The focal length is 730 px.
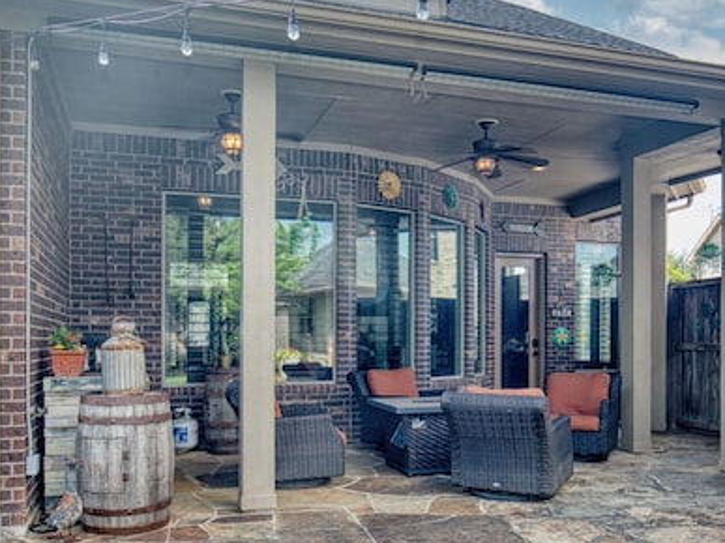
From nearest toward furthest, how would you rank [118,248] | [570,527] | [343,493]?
[570,527] → [343,493] → [118,248]

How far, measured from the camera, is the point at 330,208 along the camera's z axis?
7.56 meters

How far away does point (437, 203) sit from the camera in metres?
8.40

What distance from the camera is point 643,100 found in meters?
5.31

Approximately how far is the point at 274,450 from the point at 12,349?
1.65 meters

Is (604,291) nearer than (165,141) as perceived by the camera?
No

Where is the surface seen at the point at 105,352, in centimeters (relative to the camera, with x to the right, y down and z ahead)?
(-146, 47, 424)

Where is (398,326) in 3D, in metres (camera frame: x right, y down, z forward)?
(0.39, 0.60, 7.94)

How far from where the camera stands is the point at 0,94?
13.5ft

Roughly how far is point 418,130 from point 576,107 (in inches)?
73.9

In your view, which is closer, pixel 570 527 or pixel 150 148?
pixel 570 527

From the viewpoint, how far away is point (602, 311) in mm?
10723

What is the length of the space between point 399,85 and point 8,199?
2424 mm

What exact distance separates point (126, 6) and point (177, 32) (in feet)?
1.05

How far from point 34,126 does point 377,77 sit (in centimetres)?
210

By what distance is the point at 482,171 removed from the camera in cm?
676

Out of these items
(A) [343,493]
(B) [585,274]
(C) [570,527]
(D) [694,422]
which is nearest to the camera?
(C) [570,527]

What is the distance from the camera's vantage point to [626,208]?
23.0 ft

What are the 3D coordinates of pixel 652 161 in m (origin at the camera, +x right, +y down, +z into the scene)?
(2.95, -1.11, 7.34)

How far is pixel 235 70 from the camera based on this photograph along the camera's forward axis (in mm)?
4719

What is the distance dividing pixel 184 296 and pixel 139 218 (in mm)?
840

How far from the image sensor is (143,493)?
409 centimetres

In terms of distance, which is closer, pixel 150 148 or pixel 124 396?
pixel 124 396
